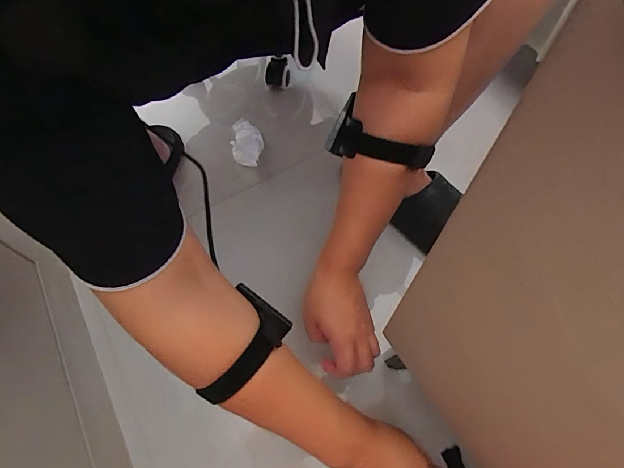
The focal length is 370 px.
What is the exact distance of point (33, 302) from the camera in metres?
0.428

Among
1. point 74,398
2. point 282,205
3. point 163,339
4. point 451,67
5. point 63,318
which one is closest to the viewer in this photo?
point 163,339

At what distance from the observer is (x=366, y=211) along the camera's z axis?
0.369 metres

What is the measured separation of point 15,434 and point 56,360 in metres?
0.111

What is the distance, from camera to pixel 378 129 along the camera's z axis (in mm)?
332

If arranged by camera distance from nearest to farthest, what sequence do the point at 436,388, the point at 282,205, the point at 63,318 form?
the point at 436,388 → the point at 63,318 → the point at 282,205

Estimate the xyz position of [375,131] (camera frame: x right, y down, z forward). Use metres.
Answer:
(0.058, -0.094, 0.335)

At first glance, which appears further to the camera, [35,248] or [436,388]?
[35,248]

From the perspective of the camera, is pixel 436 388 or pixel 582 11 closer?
pixel 582 11

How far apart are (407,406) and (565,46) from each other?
1.504 ft

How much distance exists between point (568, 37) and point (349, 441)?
327 millimetres

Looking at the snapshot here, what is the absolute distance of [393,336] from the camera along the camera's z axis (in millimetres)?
354

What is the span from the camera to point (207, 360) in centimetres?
27.0

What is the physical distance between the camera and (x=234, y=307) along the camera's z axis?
29.5cm

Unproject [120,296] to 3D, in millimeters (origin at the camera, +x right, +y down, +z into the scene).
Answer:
(-129, 42, 247)

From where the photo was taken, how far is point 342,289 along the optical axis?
40.0cm

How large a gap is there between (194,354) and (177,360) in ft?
0.042

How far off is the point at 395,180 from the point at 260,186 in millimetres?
352

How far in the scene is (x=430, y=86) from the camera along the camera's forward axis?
29.6cm

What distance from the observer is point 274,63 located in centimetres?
73.5

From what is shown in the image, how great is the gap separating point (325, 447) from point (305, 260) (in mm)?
323

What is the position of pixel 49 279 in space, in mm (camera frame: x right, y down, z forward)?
(-350, 60, 487)

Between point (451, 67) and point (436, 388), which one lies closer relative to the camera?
point (451, 67)
